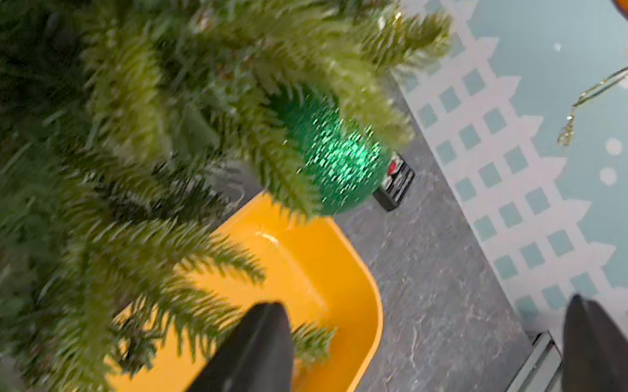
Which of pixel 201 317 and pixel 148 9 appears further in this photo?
pixel 201 317

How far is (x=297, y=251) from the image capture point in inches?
22.91

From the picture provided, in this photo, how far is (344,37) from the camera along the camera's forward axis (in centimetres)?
14.0

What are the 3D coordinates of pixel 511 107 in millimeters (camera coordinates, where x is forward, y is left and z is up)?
(718, -275, 113)

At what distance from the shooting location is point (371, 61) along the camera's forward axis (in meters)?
0.15

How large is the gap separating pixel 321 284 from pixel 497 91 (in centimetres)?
35.7

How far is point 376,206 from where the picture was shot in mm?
709

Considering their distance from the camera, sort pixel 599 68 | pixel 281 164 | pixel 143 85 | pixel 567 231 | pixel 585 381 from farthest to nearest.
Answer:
pixel 567 231
pixel 599 68
pixel 281 164
pixel 143 85
pixel 585 381

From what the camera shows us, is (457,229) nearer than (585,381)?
No

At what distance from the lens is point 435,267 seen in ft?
2.41

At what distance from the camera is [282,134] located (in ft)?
0.63

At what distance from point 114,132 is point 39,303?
12.1 centimetres

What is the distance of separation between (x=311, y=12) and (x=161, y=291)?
0.14 meters

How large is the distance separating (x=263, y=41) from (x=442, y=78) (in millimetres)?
680

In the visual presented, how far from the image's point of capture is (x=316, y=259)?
574mm

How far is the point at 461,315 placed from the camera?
72.9 centimetres

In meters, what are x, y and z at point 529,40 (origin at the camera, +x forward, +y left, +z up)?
(0.677, -0.289, 0.193)

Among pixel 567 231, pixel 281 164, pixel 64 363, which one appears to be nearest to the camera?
pixel 281 164

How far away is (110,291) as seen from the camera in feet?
0.79

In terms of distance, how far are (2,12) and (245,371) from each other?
125 mm

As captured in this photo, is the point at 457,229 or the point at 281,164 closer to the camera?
the point at 281,164

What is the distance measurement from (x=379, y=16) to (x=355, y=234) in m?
0.53

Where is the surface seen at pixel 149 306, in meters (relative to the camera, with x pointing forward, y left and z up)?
(0.244, 0.062, -0.038)
